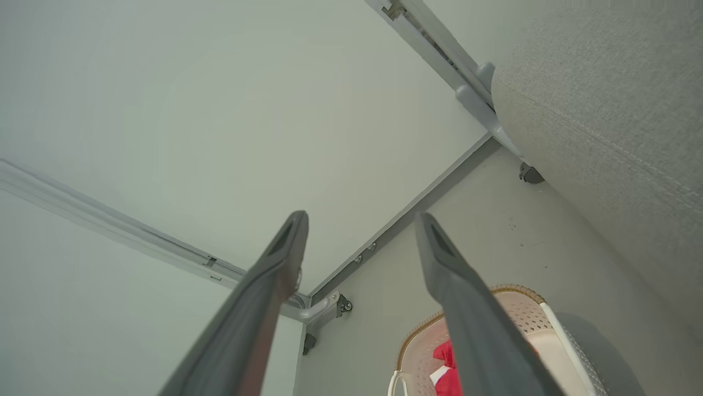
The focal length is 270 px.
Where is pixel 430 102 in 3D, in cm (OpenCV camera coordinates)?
(21.1, -31.2, 72.4)

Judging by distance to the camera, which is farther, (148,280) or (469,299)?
(148,280)

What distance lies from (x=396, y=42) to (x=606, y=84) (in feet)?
1.72

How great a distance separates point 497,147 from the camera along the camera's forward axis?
829mm

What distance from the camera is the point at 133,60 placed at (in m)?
0.65

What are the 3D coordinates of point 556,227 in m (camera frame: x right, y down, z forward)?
(0.440, 0.022, 0.570)

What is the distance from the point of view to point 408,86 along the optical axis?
70.0 cm

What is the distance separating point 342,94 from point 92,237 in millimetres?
897

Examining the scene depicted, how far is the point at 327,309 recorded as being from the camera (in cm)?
104.3

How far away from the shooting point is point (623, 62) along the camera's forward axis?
22.1 centimetres

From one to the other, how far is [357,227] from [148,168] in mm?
712

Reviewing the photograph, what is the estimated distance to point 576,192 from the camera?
11.76 inches

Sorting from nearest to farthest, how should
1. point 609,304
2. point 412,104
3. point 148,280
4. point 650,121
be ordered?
point 650,121
point 609,304
point 412,104
point 148,280

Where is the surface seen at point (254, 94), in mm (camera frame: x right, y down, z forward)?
(-265, -329, 710)

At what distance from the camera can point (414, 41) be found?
0.64 m

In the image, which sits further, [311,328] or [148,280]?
[311,328]

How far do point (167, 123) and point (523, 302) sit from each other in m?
0.96

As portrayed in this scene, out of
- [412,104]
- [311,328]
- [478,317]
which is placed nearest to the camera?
[478,317]

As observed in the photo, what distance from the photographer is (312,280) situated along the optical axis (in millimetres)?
1163

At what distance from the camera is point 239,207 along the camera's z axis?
92.7 cm

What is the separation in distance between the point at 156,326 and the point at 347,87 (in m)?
0.87

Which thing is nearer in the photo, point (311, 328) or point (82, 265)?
point (82, 265)

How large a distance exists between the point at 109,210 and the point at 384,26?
1.05m
